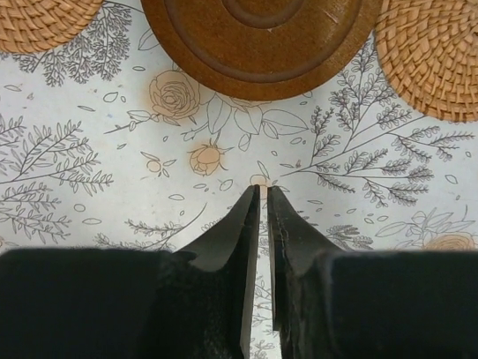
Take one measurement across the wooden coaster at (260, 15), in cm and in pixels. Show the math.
Physical size: about 10.4 cm
Opposite edges: (147, 18), (376, 18)
Apparent size = 376 - 147 = 229 px
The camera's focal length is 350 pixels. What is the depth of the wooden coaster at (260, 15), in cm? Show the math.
Depth = focal length * physical size / apparent size = 350 * 10.4 / 229 = 15.9 cm
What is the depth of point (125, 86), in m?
0.177
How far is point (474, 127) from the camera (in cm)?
19.4
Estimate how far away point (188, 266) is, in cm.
3.6
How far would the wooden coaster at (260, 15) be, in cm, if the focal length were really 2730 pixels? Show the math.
Depth = focal length * physical size / apparent size = 2730 * 10.4 / 229 = 124.0 cm
